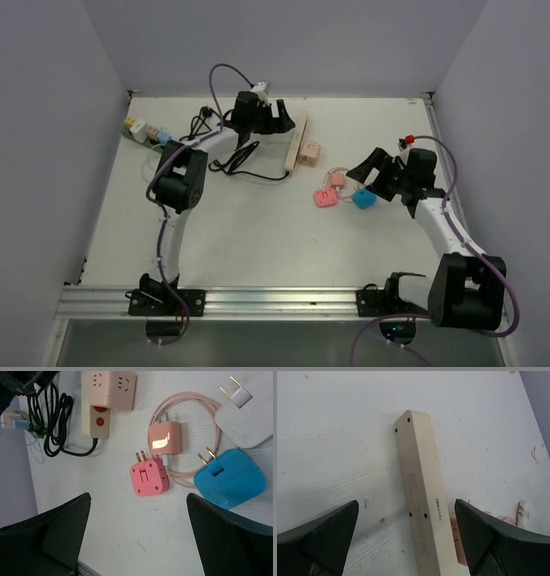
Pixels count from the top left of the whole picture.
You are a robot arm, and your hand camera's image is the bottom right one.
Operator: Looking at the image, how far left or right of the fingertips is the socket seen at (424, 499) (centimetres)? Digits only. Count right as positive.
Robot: 1.7
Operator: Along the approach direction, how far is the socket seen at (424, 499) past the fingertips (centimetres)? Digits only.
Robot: 2.2
